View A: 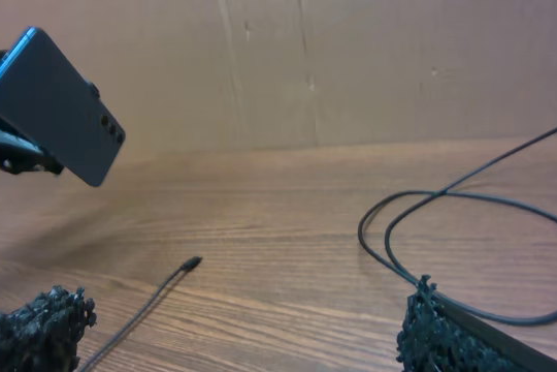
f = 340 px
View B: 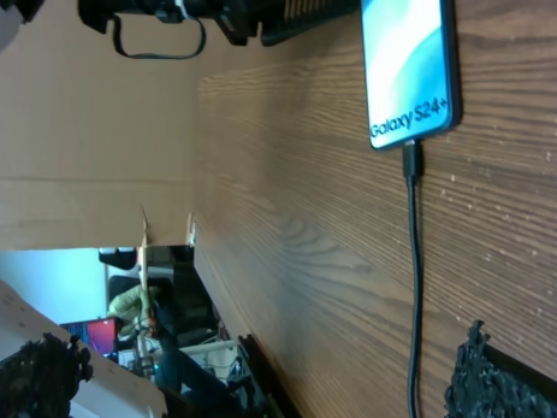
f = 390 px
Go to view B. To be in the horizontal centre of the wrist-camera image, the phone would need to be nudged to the left.
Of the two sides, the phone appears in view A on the left.
